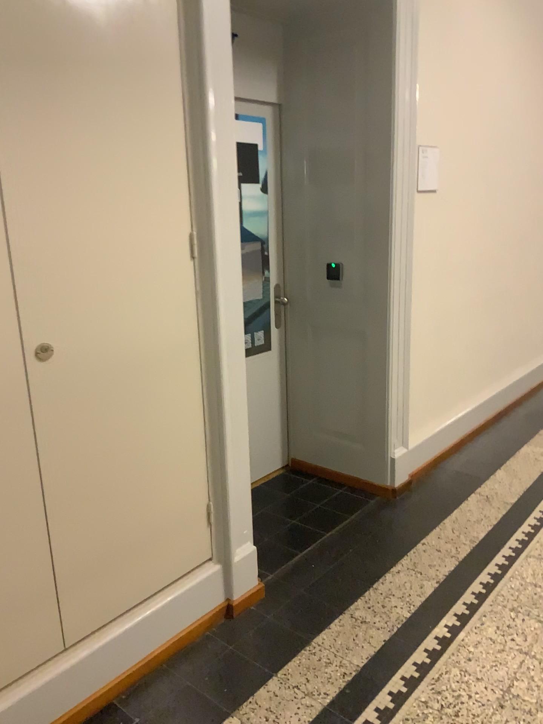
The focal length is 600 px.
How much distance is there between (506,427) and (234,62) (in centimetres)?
281

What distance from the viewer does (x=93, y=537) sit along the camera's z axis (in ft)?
5.87

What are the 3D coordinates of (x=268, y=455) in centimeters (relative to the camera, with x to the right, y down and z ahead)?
(-1, 58, 342)

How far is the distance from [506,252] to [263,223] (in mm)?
1806

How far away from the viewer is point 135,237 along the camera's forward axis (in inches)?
69.3

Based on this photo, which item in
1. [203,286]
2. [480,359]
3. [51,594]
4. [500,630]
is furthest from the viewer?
[480,359]

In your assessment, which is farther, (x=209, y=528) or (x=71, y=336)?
(x=209, y=528)

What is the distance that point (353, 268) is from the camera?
299cm

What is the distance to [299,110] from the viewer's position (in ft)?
9.78

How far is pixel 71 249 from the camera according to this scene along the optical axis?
63.1 inches

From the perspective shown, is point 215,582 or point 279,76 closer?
point 215,582

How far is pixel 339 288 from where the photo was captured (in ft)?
10.1

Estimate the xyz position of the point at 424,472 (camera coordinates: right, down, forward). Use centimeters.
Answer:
(86, 66, 336)

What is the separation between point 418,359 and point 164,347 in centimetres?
176

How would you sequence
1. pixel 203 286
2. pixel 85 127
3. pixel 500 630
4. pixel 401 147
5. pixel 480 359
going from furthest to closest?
pixel 480 359
pixel 401 147
pixel 500 630
pixel 203 286
pixel 85 127

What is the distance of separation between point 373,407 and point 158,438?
4.76 ft

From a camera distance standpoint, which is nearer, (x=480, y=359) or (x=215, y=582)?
(x=215, y=582)

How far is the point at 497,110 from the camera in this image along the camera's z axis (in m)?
3.65

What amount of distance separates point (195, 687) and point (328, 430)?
163 centimetres

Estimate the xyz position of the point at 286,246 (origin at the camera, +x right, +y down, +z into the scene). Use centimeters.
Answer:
(8, -57, 319)

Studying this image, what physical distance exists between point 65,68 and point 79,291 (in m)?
0.56

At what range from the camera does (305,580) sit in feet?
8.01

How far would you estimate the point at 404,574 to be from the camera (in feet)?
8.07
